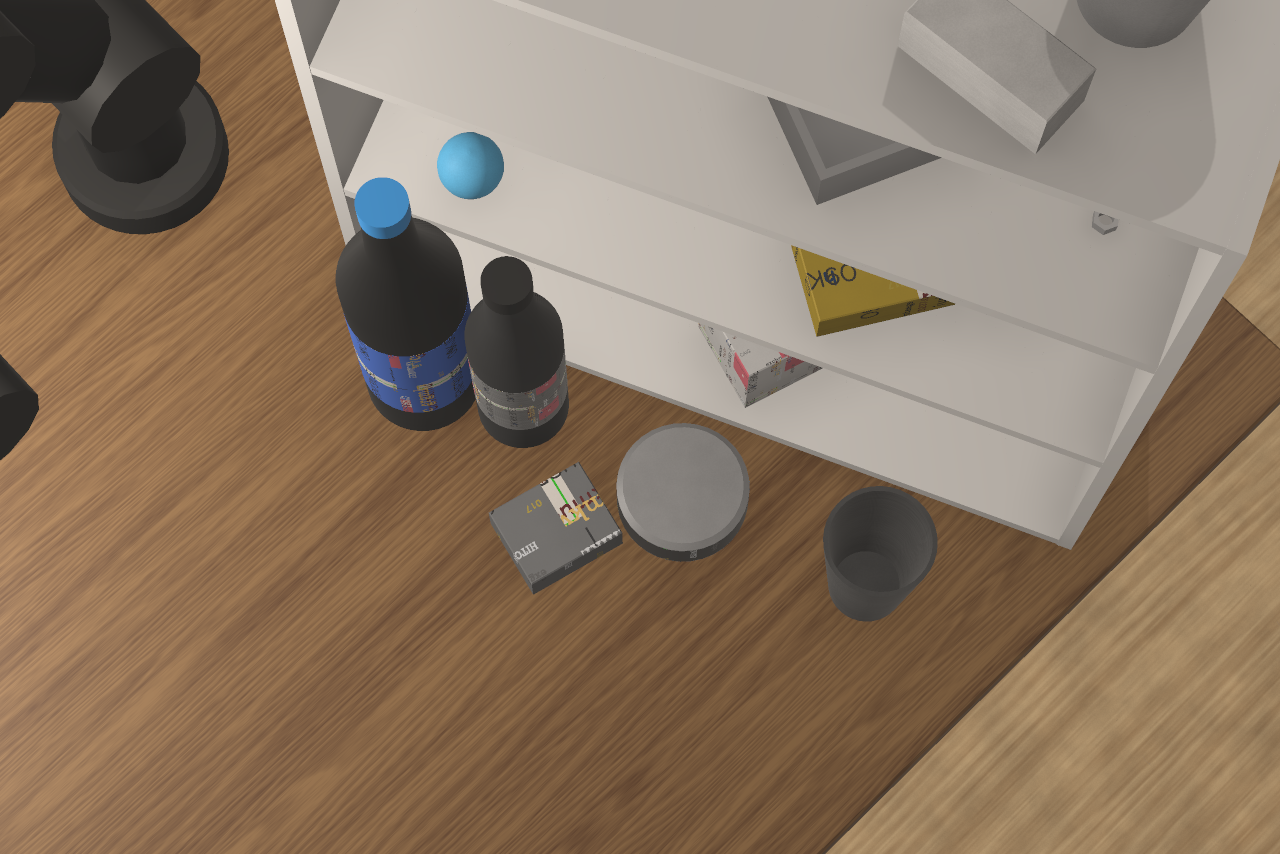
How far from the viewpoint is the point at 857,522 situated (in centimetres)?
166.7

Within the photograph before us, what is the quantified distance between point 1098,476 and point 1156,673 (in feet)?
3.67

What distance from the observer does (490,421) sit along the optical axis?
171.3 centimetres

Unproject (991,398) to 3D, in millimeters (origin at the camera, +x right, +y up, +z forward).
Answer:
(206, 17, 1564)

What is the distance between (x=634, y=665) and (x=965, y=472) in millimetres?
248

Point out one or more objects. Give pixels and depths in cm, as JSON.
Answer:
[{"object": "box", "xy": [556, 528], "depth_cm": 170.0}]

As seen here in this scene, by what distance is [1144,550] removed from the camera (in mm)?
2682

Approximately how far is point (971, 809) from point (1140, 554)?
0.31 m

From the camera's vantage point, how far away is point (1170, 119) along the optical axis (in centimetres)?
124.3

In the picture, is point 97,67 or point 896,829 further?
point 896,829

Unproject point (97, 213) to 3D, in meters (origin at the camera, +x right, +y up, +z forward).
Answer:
(-0.358, 0.141, 1.764)

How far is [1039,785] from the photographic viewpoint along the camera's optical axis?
8.567 feet

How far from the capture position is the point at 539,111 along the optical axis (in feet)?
4.70

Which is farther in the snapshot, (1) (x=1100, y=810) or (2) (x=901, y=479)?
(1) (x=1100, y=810)

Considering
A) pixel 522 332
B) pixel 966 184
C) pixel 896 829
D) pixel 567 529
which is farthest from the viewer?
pixel 896 829

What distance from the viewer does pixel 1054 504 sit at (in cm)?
172.3

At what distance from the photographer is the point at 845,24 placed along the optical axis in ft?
4.13

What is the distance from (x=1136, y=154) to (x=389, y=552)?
0.66 m
